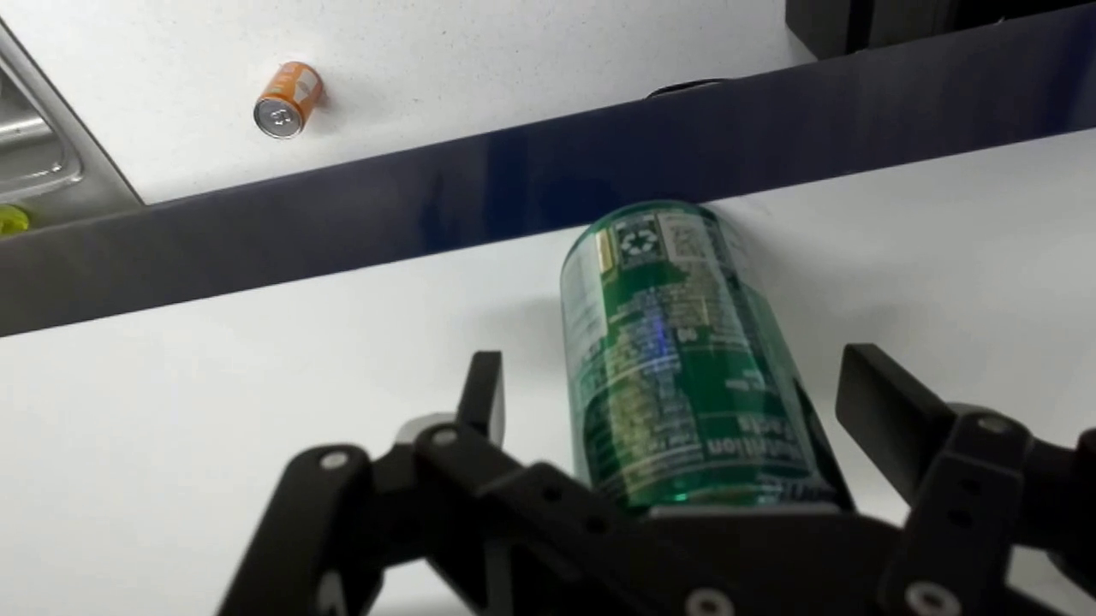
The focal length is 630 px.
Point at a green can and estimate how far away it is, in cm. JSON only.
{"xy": [685, 359], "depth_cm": 13.5}
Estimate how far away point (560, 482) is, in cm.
9.6
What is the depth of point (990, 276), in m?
0.201
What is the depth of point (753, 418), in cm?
12.5
